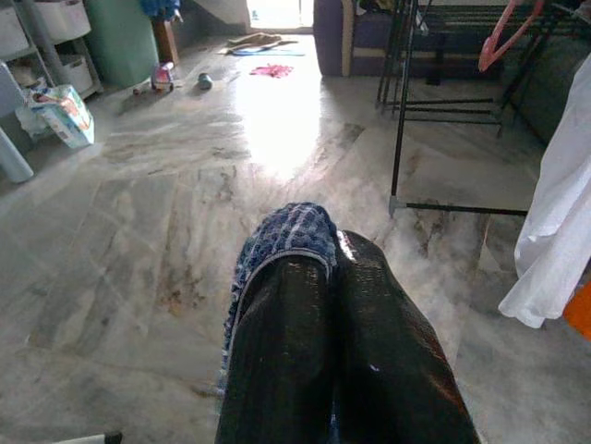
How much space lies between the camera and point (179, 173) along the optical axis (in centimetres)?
127.0

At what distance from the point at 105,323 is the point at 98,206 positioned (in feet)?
1.435

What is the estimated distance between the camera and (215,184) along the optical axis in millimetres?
1221

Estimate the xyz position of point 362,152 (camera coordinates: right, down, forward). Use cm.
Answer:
(23.0, -24.7, 132.7)

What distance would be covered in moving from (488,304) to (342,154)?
69.0 cm

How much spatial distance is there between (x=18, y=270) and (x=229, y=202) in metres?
0.586

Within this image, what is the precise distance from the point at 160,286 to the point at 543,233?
826mm

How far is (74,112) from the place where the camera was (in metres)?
1.387

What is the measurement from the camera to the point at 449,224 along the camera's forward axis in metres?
1.047

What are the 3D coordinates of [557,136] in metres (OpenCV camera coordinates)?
(0.447, -0.147, 0.641)

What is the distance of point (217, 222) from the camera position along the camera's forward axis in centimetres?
109.0

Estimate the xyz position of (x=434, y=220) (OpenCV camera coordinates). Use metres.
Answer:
(0.387, -0.004, 1.059)

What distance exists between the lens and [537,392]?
726 mm

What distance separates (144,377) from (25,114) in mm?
1131

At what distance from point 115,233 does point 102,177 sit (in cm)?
30.8

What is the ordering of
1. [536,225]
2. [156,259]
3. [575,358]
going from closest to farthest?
[536,225] < [575,358] < [156,259]

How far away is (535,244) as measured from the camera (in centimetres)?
68.0

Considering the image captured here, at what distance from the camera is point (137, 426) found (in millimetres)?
727

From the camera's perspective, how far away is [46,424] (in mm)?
738

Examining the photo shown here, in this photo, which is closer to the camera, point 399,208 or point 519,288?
point 519,288

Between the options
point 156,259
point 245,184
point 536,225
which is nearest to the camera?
point 536,225

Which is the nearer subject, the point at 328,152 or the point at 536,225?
the point at 536,225

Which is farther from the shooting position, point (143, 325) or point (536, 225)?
point (143, 325)
